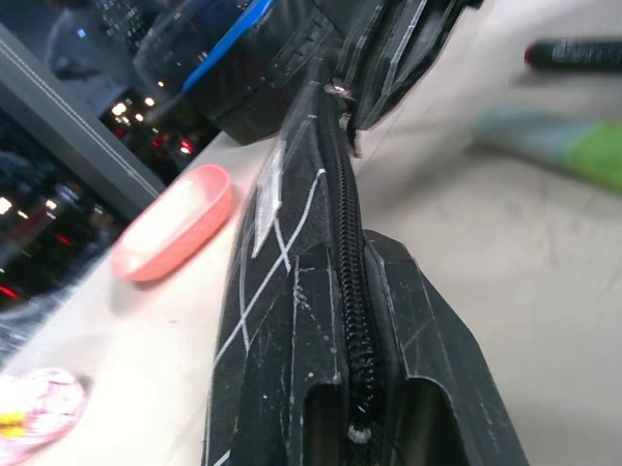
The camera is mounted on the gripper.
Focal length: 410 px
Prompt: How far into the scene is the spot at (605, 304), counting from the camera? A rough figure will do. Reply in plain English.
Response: The camera is 14 centimeters from the spot at (605, 304).

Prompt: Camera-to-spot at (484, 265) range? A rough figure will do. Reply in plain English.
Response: It's 18 centimeters away.

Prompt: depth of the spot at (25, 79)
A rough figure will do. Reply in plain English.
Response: 56 centimeters or so.

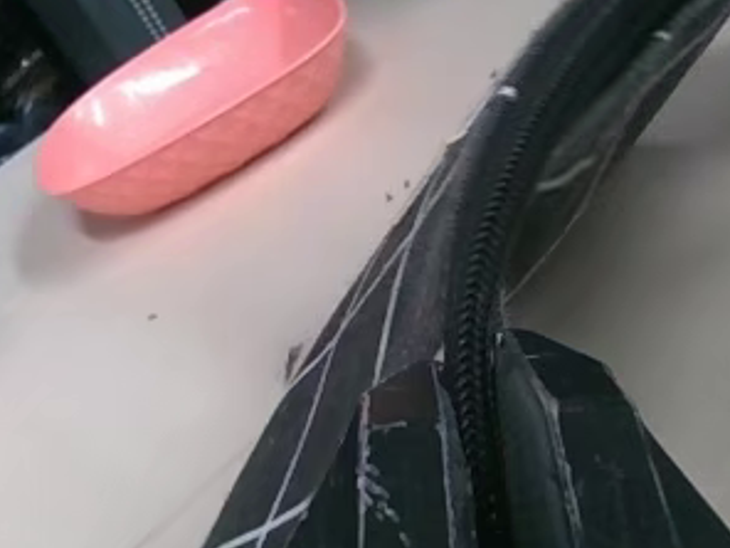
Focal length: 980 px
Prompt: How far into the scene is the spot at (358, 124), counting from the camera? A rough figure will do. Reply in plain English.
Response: The camera is 37 centimeters from the spot at (358, 124).

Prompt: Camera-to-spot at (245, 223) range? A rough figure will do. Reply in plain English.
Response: It's 35 centimeters away.

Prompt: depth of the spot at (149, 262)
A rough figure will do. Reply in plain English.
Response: 36 centimeters or so.

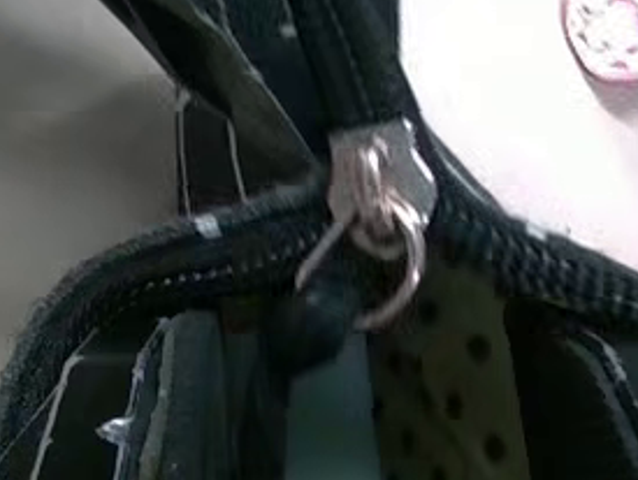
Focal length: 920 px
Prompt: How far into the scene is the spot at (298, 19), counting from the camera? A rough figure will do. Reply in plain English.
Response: The camera is 8 centimeters from the spot at (298, 19).

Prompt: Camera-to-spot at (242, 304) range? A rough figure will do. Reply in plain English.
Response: It's 9 centimeters away.

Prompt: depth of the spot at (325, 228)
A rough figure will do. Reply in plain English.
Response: 9 centimeters or so.

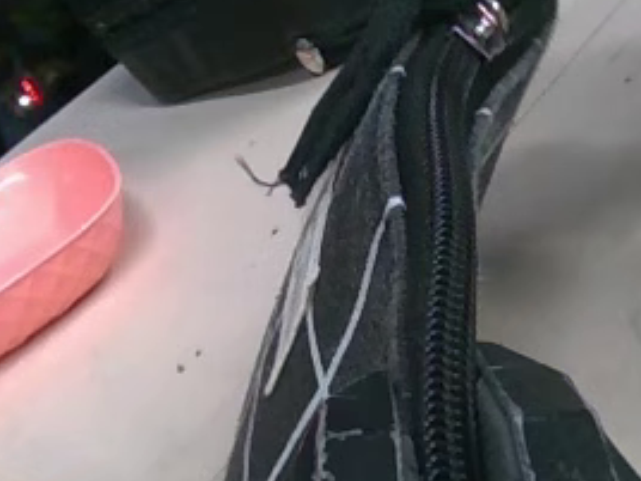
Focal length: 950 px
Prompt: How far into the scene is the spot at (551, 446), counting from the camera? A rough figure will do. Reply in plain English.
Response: The camera is 7 centimeters from the spot at (551, 446).

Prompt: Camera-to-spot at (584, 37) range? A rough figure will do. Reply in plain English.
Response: It's 35 centimeters away.

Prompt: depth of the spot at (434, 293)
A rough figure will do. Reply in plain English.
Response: 9 centimeters or so.

